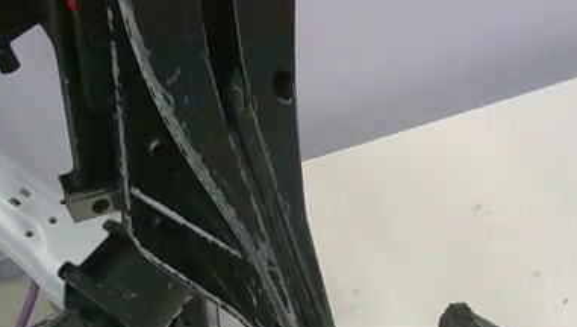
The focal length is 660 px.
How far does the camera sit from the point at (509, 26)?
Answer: 0.752 m
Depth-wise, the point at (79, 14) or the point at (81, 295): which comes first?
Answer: the point at (79, 14)
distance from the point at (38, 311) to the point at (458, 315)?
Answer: 0.610 m
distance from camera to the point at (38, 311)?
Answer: 0.655 m
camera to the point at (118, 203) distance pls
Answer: 0.228 m
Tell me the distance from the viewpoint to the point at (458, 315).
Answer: 0.135 m
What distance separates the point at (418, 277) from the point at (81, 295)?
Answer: 0.281 m
